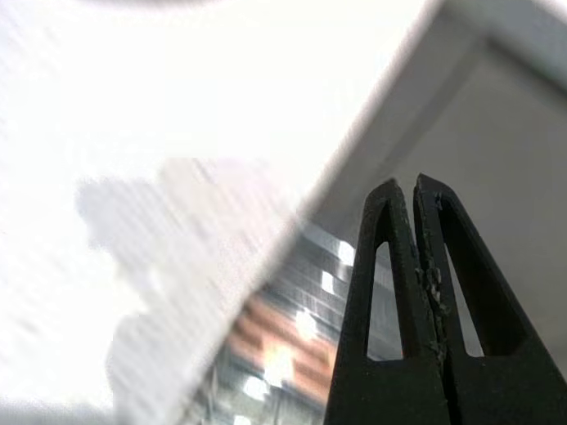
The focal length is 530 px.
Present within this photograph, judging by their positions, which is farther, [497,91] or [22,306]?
[497,91]

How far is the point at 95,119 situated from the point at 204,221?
0.180ft

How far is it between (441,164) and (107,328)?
355 millimetres

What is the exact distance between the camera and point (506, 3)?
0.309 meters

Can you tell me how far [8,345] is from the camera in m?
0.177

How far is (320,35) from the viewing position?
0.794ft

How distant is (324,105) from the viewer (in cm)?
22.8

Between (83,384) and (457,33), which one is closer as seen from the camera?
(83,384)

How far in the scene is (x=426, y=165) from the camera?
1.568 feet

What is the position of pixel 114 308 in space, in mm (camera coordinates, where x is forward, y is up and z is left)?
(185, -32, 54)

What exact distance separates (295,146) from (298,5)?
0.074m

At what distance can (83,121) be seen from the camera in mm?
207

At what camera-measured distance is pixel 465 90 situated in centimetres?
38.6

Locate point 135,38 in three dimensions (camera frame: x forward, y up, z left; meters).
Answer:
(0.224, 0.069, 0.057)

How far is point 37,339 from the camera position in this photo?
17.9 cm

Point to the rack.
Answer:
[276, 355]

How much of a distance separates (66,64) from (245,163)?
0.243ft

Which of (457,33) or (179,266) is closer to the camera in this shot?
(179,266)
